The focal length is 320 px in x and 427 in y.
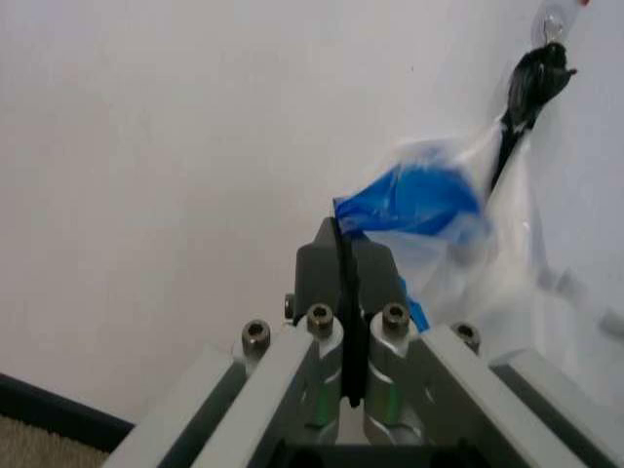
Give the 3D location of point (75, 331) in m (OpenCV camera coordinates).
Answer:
(-0.326, 0.097, 0.431)

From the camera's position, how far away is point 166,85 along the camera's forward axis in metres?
0.353

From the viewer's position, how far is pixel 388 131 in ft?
1.226

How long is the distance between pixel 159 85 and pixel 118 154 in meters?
0.082

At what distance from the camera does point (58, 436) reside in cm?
46.2

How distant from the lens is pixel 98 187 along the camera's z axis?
381 millimetres

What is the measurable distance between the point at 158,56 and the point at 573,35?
1.518 feet

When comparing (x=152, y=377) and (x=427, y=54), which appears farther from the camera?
(x=152, y=377)

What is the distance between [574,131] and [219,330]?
19.20 inches

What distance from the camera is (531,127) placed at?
0.356 metres

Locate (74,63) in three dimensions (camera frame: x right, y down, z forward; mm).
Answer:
(-262, -143, 345)

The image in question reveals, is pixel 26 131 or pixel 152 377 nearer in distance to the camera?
pixel 26 131

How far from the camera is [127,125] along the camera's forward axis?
36.3cm

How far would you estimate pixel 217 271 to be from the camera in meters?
0.414

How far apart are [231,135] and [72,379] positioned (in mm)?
360

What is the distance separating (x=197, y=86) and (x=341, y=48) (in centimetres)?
16.5

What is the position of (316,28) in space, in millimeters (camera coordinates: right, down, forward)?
(6, -170, 343)

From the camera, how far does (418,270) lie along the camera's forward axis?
37.8 centimetres

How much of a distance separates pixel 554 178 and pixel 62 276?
0.638m

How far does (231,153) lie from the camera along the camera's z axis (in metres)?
0.375
